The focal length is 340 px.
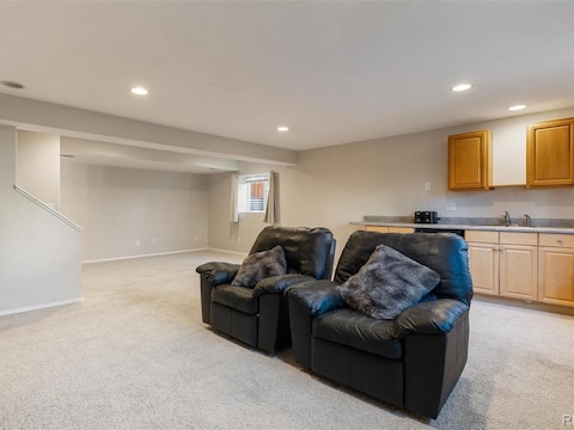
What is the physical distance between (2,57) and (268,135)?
348 centimetres

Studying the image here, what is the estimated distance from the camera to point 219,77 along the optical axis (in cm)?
292

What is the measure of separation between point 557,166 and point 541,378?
8.57 ft

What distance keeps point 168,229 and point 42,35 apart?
6.28 metres

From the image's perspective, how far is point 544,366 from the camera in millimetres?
2705

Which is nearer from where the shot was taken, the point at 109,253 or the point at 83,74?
the point at 83,74

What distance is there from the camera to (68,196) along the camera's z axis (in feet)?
20.8

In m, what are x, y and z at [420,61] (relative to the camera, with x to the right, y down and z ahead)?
(1.02, -1.20, 2.75)

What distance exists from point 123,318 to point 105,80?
2348 millimetres

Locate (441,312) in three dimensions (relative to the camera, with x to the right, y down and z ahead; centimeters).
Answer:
(84, 54, 195)

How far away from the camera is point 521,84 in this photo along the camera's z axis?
332 centimetres

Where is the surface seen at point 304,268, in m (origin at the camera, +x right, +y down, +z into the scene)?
(0.14, 0.48, 3.07)

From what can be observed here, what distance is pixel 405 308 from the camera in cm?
220

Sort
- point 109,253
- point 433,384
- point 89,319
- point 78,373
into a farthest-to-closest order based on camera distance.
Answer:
point 109,253, point 89,319, point 78,373, point 433,384

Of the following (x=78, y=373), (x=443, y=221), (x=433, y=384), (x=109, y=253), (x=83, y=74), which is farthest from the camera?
(x=109, y=253)

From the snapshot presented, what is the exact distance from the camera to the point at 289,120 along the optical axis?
4.43m

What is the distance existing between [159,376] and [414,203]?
4.33 meters

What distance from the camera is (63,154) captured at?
17.0 ft

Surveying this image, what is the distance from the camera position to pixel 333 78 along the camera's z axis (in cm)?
303

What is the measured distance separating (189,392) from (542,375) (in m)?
2.44

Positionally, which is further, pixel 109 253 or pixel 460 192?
pixel 109 253

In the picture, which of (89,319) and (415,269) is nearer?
(415,269)

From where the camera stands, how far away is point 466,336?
7.85 ft
